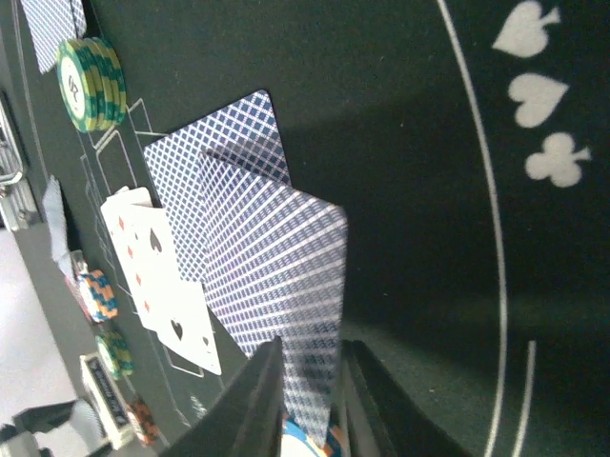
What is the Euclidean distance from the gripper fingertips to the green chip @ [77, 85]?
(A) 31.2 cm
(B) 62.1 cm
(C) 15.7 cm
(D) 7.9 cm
C
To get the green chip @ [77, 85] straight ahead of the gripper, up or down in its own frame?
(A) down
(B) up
B
